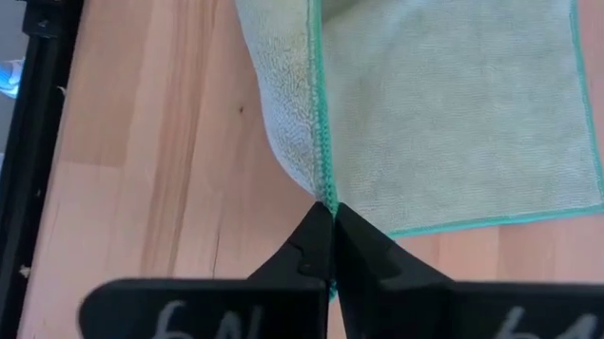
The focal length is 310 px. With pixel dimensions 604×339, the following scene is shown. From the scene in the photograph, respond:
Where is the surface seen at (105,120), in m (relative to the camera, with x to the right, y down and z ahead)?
(-0.141, -0.035, 0.219)

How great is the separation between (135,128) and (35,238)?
10.1 cm

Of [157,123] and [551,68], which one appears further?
[551,68]

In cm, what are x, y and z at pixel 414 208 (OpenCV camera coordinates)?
(8.4, 2.9, 23.3)

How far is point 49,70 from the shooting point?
21.7 cm

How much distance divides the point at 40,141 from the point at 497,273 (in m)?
0.348

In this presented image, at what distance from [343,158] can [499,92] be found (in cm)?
14.1

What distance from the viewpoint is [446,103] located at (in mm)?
243

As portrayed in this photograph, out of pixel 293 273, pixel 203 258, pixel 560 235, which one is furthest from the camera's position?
pixel 560 235

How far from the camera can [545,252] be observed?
0.240m

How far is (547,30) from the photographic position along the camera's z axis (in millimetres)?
258

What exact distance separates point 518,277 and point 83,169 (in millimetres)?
332

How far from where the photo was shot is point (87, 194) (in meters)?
0.213

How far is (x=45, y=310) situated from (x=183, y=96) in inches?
6.78

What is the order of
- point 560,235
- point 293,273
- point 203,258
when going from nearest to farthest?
point 293,273
point 203,258
point 560,235

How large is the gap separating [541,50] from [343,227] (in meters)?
0.277

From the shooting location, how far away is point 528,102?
0.250 m

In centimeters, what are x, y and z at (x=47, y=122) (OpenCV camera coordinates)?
(-17.9, -3.3, 21.5)

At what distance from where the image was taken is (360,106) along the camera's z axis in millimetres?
236

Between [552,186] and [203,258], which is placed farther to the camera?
[552,186]

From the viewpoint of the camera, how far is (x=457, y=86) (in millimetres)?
245

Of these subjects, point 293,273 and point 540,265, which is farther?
point 540,265

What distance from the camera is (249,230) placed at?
220mm
